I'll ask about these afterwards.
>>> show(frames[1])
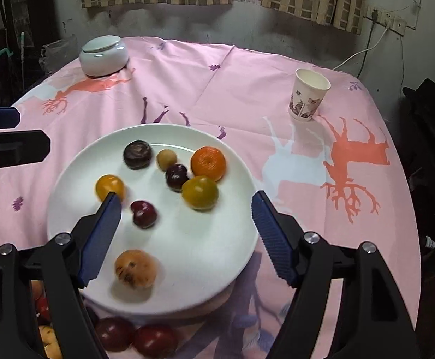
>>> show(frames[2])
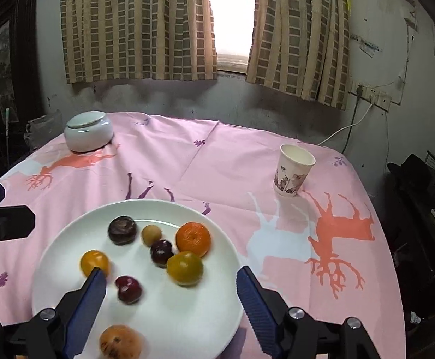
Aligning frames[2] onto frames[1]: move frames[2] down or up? up
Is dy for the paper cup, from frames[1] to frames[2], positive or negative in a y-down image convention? positive
